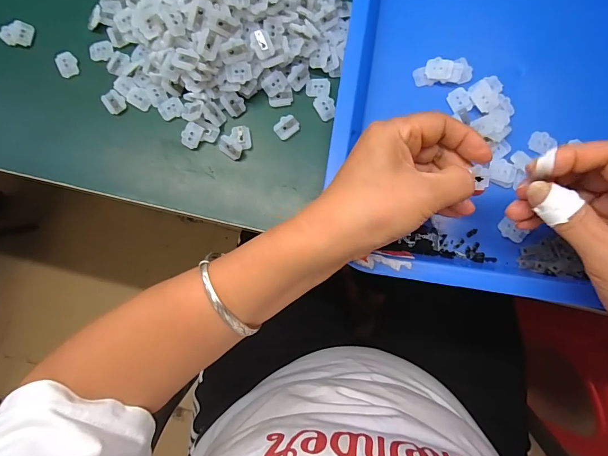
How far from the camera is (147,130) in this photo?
0.330 metres

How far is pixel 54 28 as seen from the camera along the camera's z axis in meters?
0.350

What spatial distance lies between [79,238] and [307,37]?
3.851 ft

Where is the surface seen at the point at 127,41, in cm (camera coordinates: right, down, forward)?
(-16.5, -17.4, 33.9)

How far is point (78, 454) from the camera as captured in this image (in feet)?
0.651

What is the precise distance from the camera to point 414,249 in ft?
0.968

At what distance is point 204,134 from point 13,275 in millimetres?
1144

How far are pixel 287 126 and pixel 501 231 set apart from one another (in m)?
0.201

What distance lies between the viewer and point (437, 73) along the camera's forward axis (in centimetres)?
30.9

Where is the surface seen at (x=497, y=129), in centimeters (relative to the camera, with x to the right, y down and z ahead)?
(15.8, -8.0, 29.4)

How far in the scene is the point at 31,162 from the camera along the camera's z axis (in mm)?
335

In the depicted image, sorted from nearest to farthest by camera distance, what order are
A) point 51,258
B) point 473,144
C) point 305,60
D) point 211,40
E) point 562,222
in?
point 562,222 < point 473,144 < point 211,40 < point 305,60 < point 51,258

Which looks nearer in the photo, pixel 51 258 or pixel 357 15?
pixel 357 15

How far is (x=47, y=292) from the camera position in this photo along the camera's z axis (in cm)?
118.6

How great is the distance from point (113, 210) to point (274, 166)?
111.2 centimetres

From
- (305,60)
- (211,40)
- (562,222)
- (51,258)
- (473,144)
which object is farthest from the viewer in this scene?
(51,258)

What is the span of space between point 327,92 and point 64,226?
1138 mm

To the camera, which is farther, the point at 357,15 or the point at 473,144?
the point at 357,15

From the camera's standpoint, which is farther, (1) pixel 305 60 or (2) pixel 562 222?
(1) pixel 305 60

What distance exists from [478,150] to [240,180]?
0.187m

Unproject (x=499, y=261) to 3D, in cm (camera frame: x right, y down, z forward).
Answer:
(15.9, 2.7, 29.3)

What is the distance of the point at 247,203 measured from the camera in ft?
1.025

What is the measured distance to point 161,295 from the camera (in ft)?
0.787
